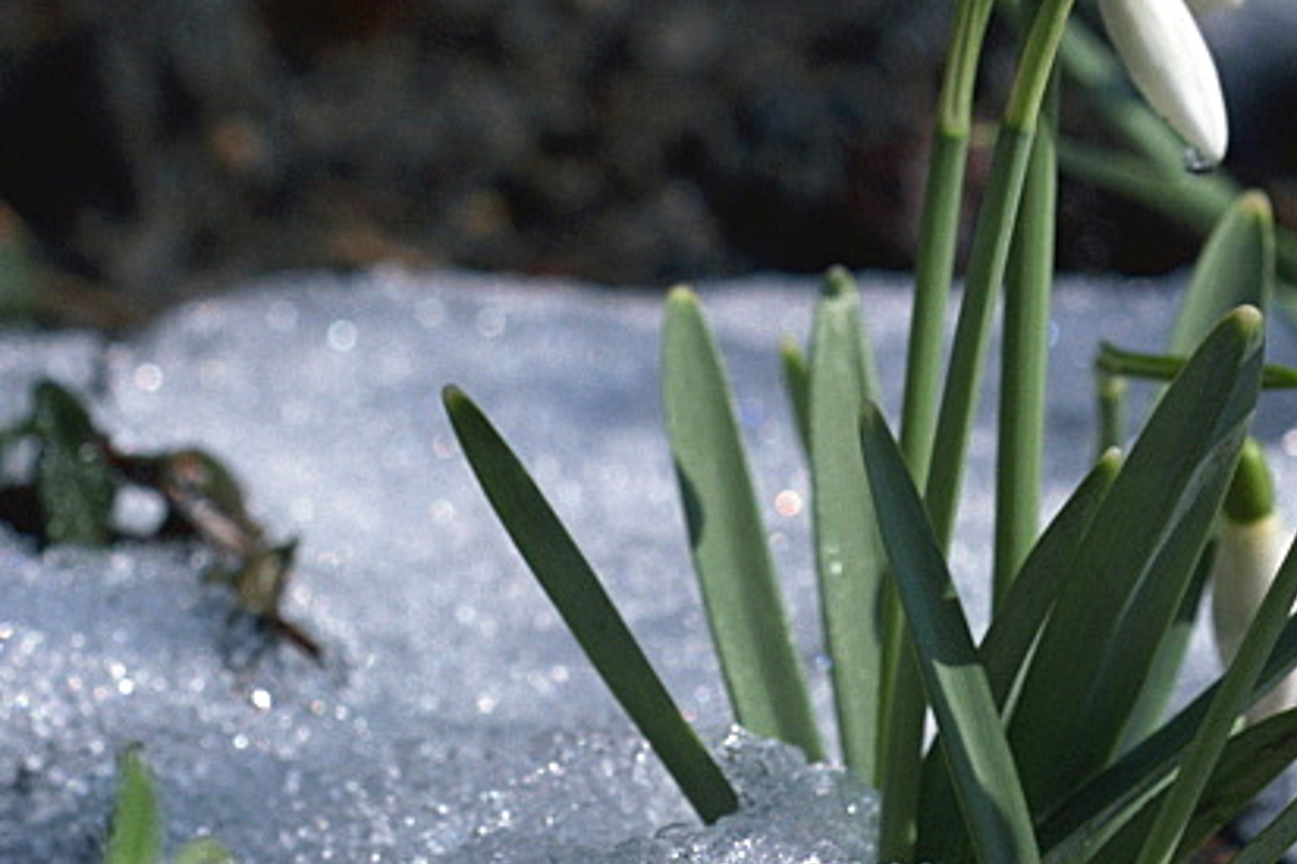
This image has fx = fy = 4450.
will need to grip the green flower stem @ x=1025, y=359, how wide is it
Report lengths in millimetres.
4 millimetres
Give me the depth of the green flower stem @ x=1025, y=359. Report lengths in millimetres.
358 millimetres
